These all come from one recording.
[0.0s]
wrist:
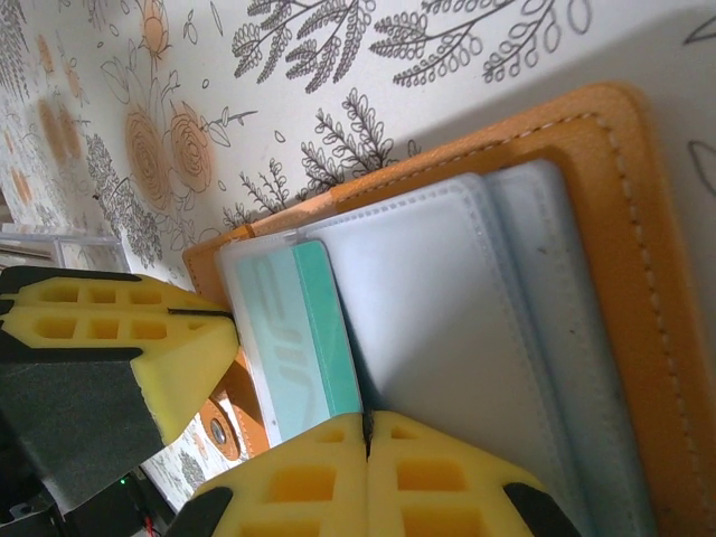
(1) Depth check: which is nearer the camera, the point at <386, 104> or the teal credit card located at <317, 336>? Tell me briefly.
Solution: the point at <386, 104>
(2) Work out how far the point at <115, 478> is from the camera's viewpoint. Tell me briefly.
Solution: Roughly 130 millimetres.
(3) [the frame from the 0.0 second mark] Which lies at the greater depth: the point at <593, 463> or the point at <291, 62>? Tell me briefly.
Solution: The point at <291, 62>, I'd say.
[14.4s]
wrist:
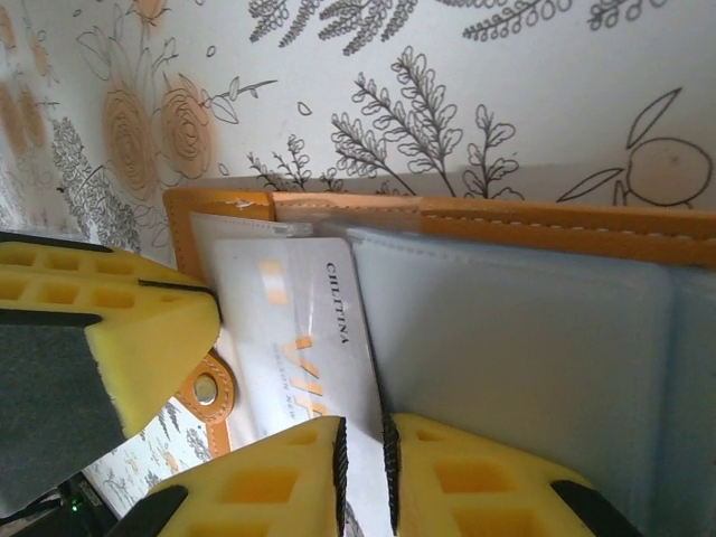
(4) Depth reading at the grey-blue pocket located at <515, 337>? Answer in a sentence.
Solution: The camera is 69 millimetres from the grey-blue pocket located at <515, 337>.
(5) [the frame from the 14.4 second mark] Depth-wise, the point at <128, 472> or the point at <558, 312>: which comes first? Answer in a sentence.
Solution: Pretty sure it's the point at <558, 312>.
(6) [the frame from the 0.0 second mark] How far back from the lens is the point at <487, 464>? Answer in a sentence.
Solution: It's about 68 millimetres away.
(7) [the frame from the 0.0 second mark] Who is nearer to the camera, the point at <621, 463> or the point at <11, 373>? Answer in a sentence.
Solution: The point at <621, 463> is closest.
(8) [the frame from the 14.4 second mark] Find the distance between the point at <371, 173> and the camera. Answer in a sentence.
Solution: I'd estimate 88 millimetres.
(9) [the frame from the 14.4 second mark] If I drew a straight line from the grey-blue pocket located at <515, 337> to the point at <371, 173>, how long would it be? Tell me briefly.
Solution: Straight line: 42 millimetres.
